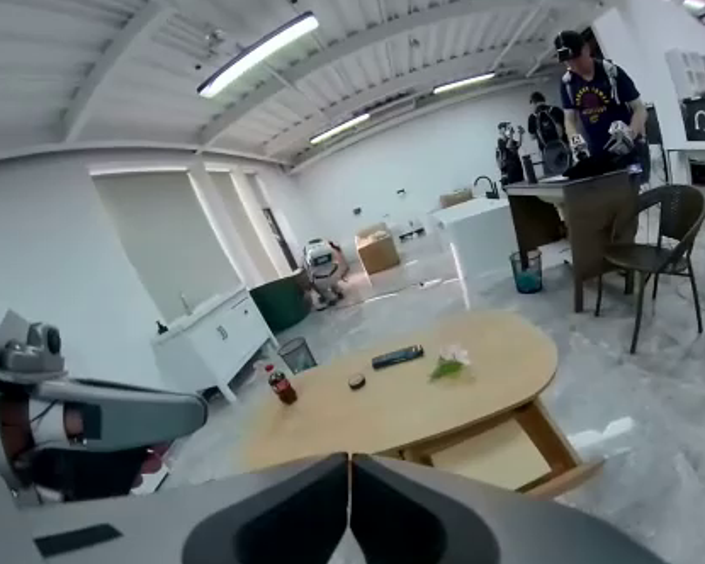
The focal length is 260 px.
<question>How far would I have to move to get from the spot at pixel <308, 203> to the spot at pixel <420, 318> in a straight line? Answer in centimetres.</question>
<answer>491.3 centimetres</answer>
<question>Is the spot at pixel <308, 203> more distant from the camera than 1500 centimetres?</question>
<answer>No</answer>
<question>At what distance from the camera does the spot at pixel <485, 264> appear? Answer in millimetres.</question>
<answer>2351 millimetres</answer>
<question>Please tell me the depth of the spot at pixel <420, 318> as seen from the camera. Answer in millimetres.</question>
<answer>2049 millimetres</answer>
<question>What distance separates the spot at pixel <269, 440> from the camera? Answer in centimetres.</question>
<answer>66.6 centimetres</answer>
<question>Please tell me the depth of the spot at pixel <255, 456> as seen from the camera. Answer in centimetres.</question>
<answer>62.0 centimetres</answer>
